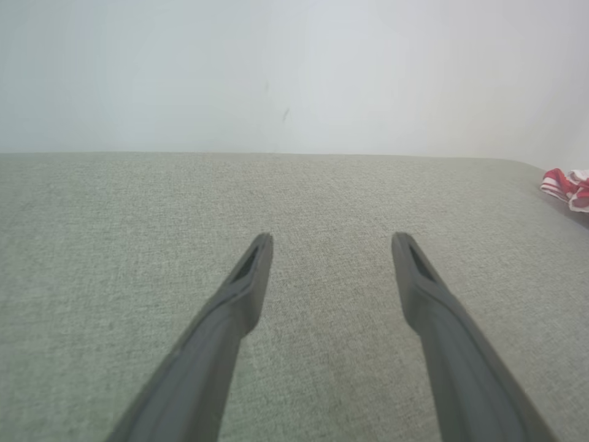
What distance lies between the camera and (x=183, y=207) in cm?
21.8

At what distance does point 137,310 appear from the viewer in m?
0.144

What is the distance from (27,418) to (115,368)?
0.097ft

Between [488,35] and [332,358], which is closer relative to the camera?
[332,358]

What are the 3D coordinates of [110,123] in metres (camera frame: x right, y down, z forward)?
(-0.248, -0.132, 0.425)

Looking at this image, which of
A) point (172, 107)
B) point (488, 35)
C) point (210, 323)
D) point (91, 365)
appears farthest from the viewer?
point (488, 35)

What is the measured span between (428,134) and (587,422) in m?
0.559

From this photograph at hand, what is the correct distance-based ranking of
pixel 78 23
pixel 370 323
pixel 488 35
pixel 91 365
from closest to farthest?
pixel 91 365 → pixel 370 323 → pixel 78 23 → pixel 488 35

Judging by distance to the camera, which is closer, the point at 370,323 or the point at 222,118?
the point at 370,323

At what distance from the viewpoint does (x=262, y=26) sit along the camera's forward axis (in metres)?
0.411

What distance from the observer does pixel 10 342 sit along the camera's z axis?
0.412 feet

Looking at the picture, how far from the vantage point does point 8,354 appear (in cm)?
12.1

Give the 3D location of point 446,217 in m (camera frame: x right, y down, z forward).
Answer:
(0.138, -0.003, 0.254)

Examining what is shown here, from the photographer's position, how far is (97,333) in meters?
0.133

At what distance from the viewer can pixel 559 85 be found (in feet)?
1.994

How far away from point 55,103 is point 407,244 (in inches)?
18.74

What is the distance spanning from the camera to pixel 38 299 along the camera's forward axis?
14.3cm

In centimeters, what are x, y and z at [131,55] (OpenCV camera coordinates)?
(-20.2, -20.6, 39.0)

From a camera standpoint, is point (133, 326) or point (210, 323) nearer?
point (210, 323)

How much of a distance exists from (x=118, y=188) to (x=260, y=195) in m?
0.104

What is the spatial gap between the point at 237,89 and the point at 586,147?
0.982 metres

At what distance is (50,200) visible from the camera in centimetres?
21.1

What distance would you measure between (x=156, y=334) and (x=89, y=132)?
396mm
